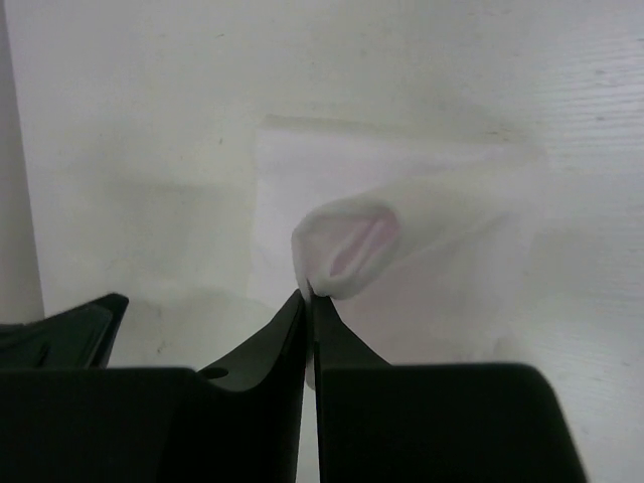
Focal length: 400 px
A string stretched from pixel (374, 200) to pixel (17, 63) would measure 55.5 cm.
Pixel (24, 274) and pixel (17, 63) differ in depth, and the closer of them is pixel (17, 63).
The distance from the camera to pixel (14, 342) is 22.7 cm.
The depth of pixel (620, 450) is 22.1 cm.
